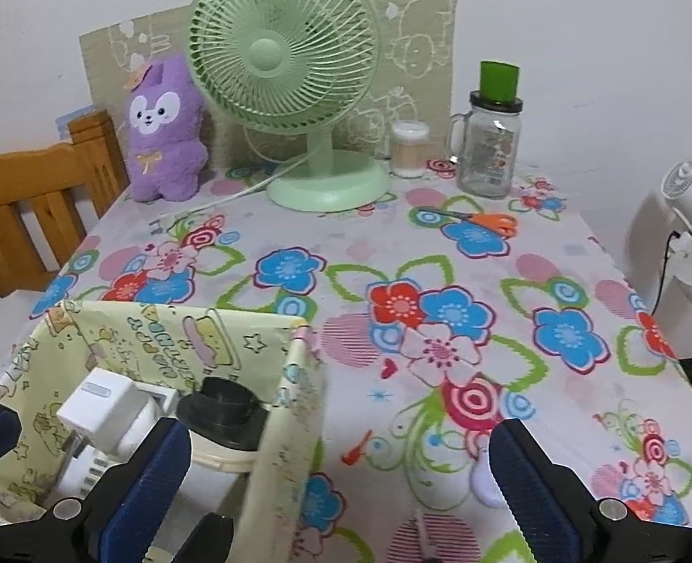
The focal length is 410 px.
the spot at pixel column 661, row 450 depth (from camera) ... 0.238 metres
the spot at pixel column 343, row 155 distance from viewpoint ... 0.606 metres
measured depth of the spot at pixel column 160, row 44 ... 0.517 metres
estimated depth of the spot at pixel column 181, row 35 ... 0.513 metres
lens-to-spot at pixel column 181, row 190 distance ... 0.562 metres
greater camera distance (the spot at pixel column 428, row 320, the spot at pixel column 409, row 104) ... The spot at pixel column 409, row 104
